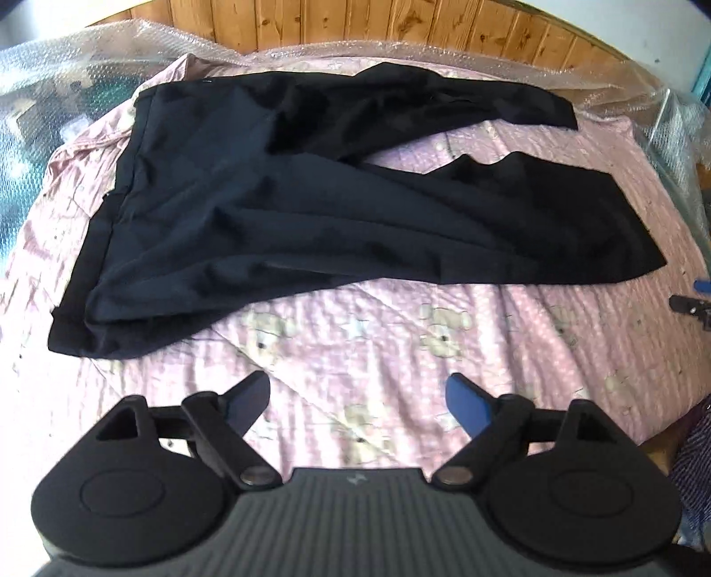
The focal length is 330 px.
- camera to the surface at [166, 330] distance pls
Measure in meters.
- 0.270 m
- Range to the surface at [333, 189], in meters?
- 0.349 m
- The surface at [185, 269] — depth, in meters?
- 0.294 m
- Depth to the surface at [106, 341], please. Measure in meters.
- 0.254 m
